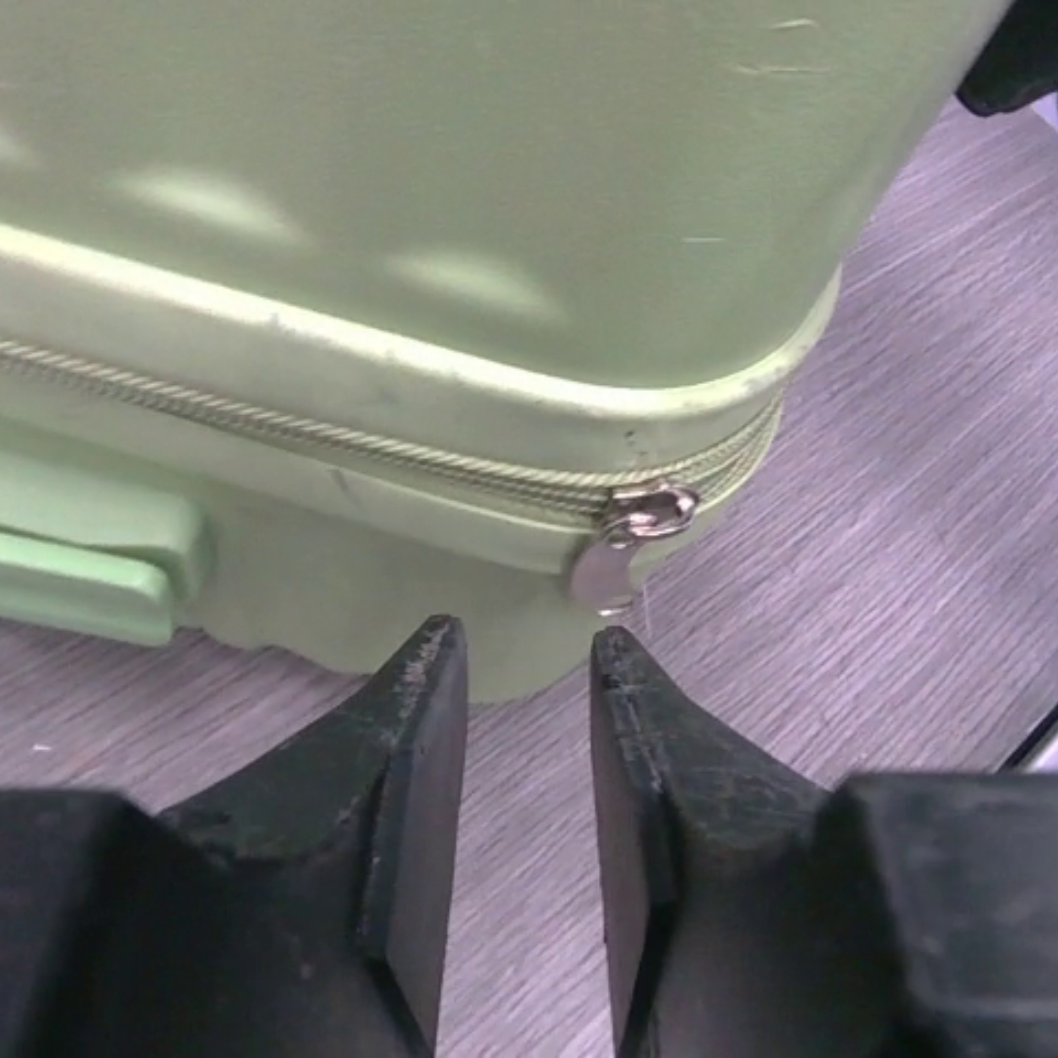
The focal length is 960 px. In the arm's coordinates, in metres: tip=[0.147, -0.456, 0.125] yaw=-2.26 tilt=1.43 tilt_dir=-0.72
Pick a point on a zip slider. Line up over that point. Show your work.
Zip slider: at (649, 512)
Spot straight below the gripper: (423, 824)
Error right in the picture ≈ 0.012 m
Error up in the picture ≈ 0.010 m
Picture right, in the arm's axes = (cos(yaw), sin(yaw)) = (cos(-2.26), sin(-2.26)) = (-0.636, -0.772)
Picture up, in the arm's axes = (-sin(yaw), cos(yaw)) = (0.772, -0.636)
Move = error right · picture right + error up · picture up = 0.012 · (-0.636, -0.772) + 0.010 · (0.772, -0.636) = (0.000, -0.016) m
Target = tip + move = (0.147, -0.456) + (0.000, -0.016) = (0.147, -0.472) m
Length of the move = √(0.000² + (-0.016)²) = 0.016 m
Lined up already (within 0.02 m)? 0.016 < 0.02, so yes
